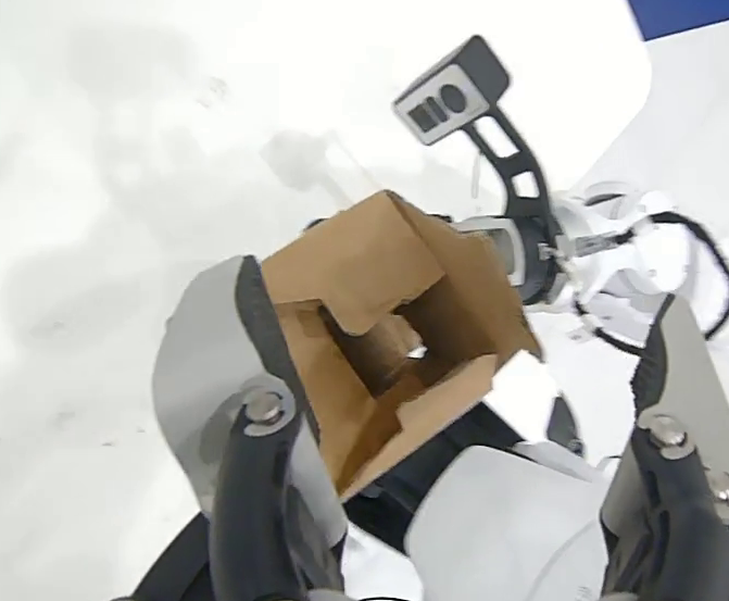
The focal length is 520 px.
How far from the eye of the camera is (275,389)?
88 mm

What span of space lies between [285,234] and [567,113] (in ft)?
1.044

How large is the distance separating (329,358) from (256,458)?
118 millimetres

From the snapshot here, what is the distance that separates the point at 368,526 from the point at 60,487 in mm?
665

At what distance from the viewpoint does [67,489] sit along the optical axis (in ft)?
1.275

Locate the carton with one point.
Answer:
(403, 312)

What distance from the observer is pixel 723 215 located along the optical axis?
173.6 centimetres

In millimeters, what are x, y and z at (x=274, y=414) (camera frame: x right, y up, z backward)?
(-14, -18, -84)

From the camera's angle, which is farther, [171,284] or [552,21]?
[552,21]

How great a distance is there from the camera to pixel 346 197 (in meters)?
0.440

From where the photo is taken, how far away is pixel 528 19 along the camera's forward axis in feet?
1.558

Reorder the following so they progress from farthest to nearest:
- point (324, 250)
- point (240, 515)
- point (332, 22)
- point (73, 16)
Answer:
point (332, 22)
point (73, 16)
point (324, 250)
point (240, 515)

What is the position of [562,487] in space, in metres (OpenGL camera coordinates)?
(0.182, -0.175, -0.458)

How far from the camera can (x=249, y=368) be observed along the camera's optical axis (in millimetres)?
90

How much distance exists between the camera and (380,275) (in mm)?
182

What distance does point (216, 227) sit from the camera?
406mm

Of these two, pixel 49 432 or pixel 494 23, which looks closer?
pixel 49 432

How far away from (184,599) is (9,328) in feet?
1.133
